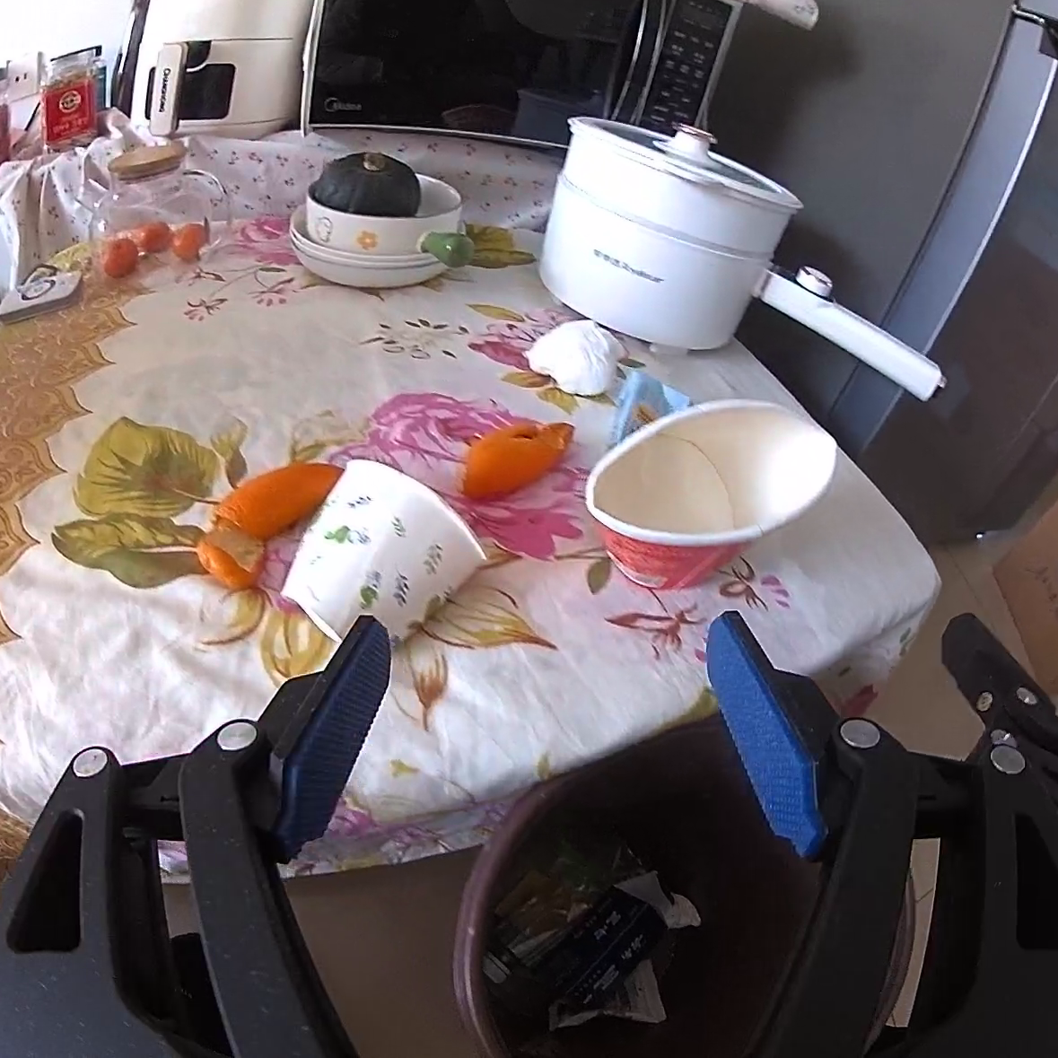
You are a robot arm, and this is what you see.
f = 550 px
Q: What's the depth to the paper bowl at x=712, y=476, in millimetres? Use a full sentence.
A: Looking through the camera, the paper bowl at x=712, y=476 is about 288 mm away.
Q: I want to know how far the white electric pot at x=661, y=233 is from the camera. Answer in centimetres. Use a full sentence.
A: The depth of the white electric pot at x=661, y=233 is 41.8 cm.
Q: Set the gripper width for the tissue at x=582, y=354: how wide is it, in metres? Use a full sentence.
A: A grasp on the tissue at x=582, y=354 requires a jaw opening of about 0.063 m.
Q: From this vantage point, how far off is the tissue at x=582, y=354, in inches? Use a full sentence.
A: The tissue at x=582, y=354 sits 15.9 in from the camera.
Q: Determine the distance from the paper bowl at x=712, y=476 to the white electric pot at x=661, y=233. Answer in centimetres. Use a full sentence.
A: In the real scene, the paper bowl at x=712, y=476 and the white electric pot at x=661, y=233 are separated by 24.1 cm, point to point.
